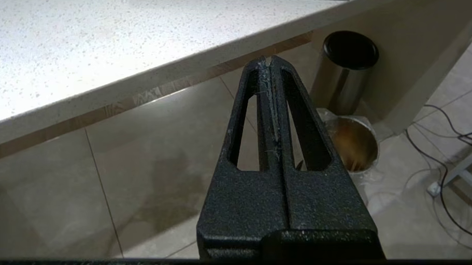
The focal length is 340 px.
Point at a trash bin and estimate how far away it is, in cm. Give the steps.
Pixel: (350, 53)
Edge pixels: (319, 63), (366, 81)
Span in the image = sqrt((366 - 319)^2 + (81 - 63)^2) = 50 px
Physical span ≈ 18.4 cm
Depth = focal length * physical span / span in the image = 340 * 18.4 / 50 = 125.1 cm
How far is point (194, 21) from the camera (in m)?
0.492
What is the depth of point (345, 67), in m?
1.247
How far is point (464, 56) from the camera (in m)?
1.689
